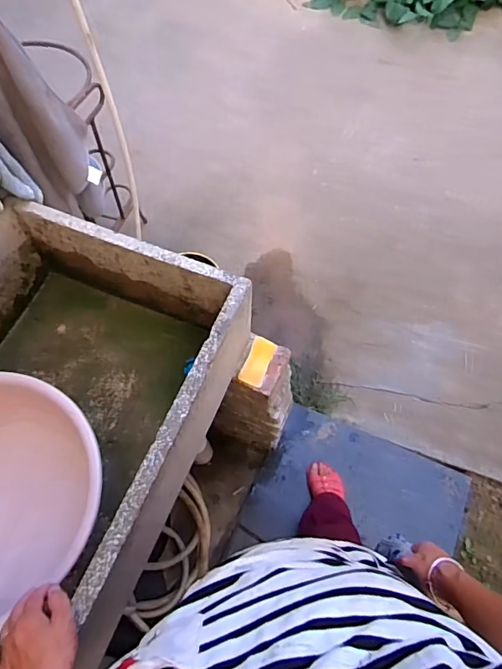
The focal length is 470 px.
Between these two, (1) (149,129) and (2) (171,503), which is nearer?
(2) (171,503)

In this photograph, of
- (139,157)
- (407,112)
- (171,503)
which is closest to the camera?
(171,503)

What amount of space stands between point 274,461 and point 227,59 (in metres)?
2.190

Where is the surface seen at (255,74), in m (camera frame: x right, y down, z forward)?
(0.025, -1.409, 2.516)

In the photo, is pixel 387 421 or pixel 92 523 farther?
pixel 387 421

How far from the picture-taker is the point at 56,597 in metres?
0.563

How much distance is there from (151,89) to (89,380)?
185.8 cm

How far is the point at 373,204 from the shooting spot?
2015mm

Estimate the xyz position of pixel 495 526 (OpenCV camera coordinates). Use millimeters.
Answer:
(729, 572, 1386)

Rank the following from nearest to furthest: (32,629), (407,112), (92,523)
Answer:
(32,629) → (92,523) → (407,112)

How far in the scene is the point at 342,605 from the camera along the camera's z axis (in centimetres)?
34.2

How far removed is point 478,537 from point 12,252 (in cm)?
144.3

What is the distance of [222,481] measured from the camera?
145.1cm

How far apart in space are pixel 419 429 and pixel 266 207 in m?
1.106

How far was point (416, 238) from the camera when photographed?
193.6cm

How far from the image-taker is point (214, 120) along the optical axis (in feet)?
7.381

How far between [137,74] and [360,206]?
1302mm

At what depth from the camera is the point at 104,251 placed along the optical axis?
0.834 meters

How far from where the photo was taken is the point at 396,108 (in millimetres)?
2407

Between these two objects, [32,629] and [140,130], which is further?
[140,130]

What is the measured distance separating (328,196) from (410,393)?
0.949 metres

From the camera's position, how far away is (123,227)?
1.690 metres

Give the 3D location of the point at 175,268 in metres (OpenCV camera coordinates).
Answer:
(-0.130, -0.114, 0.798)
